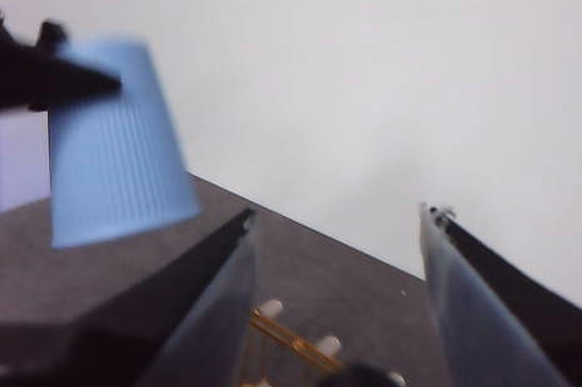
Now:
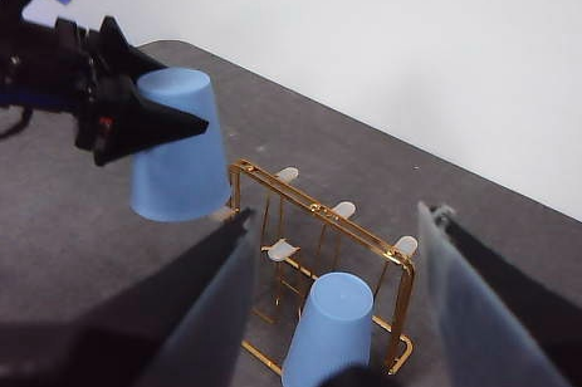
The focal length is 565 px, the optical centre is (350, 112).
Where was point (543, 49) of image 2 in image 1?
[519, 172]
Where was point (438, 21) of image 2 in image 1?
[417, 145]
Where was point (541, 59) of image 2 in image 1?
[518, 181]
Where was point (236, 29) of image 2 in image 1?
[220, 153]
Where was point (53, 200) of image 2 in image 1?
hidden
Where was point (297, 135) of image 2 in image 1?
[279, 260]
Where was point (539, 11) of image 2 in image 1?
[513, 136]
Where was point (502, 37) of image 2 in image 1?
[479, 159]
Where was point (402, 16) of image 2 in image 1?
[383, 140]
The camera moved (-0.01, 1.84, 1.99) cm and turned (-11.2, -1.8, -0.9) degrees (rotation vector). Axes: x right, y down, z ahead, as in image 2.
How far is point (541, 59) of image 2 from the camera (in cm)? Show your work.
Match in image 1: (518, 181)
Lens distortion: small
With the camera's turn undone = (518, 181) rotated by (11.2, 1.8, 0.9) degrees = (536, 73)
Disparity in y = 73 − 59 = 14 px
Pixels from centre = 73 − 112 = -39 px
Depth = (focal length × move down − pixels from centre × move ahead) ÷ disparity = (565 × 1.84 − (-39) × 1.99) ÷ 14 = (1039.6 − (-77.61)) ÷ 14 = 1117.21 ÷ 14 = 79.8 cm
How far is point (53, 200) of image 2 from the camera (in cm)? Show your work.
Match in image 1: hidden, so can't triangulate
Estimated depth ≈ 74.5 cm
